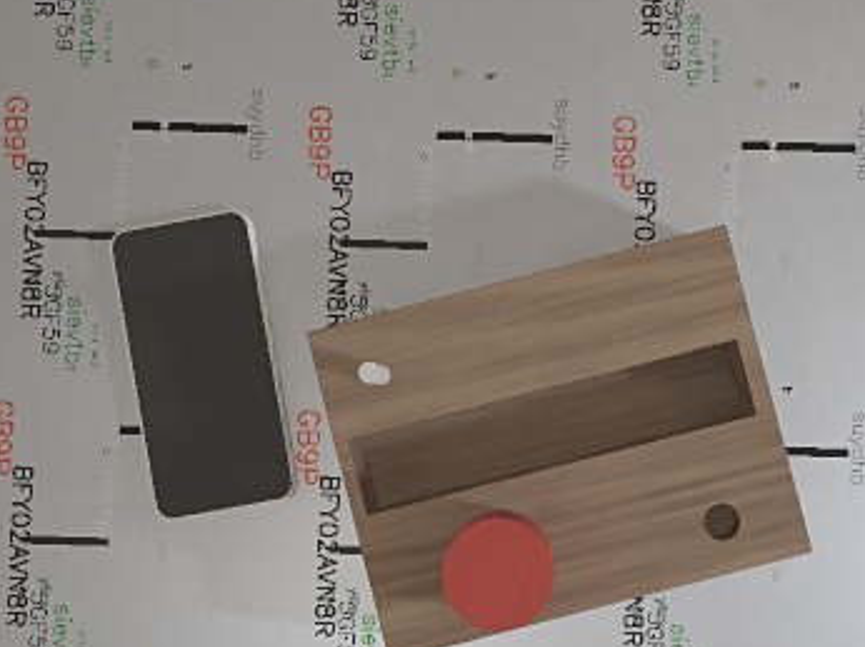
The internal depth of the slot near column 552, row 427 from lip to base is 0.038 meters.
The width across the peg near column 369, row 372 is 0.010 meters.
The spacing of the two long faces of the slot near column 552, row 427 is 0.037 meters.
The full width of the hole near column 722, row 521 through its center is 0.017 meters.
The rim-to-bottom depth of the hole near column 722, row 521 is 0.017 meters.
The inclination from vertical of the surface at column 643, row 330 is 90°.
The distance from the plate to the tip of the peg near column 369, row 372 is 0.032 meters.
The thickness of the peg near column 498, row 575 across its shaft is 0.049 meters.
